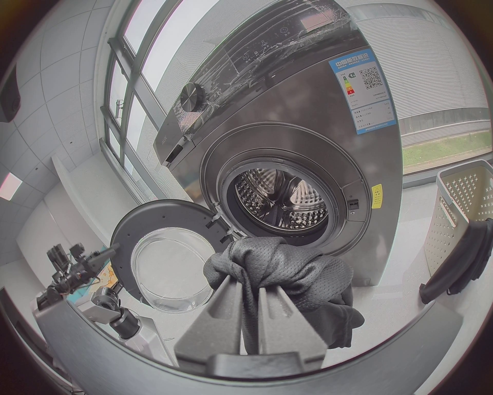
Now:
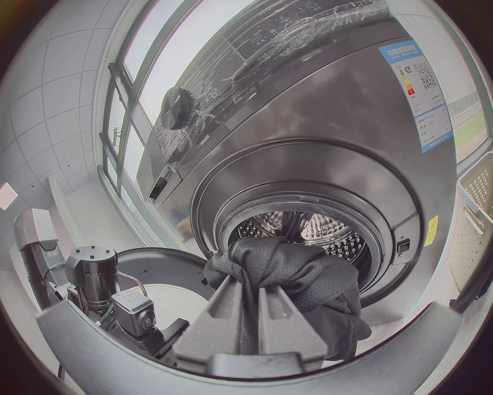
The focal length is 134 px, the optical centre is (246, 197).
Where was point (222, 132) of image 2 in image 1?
[224, 116]
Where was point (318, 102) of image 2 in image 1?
[282, 101]
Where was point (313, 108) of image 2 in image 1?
[278, 105]
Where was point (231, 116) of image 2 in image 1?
[230, 107]
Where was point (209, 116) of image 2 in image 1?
[216, 106]
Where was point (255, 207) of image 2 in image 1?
[246, 165]
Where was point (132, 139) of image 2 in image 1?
[134, 109]
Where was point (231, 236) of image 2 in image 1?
[229, 189]
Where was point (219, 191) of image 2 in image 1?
[222, 155]
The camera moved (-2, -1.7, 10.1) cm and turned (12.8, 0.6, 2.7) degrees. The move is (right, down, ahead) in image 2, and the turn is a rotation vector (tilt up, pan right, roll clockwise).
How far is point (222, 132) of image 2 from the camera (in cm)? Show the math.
Same point in image 1: (224, 116)
Lens distortion: too large to triangulate
Depth ≈ 14.8 cm
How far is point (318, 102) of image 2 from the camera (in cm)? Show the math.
Same point in image 1: (282, 101)
Lens distortion: too large to triangulate
Depth ≈ 9.7 cm
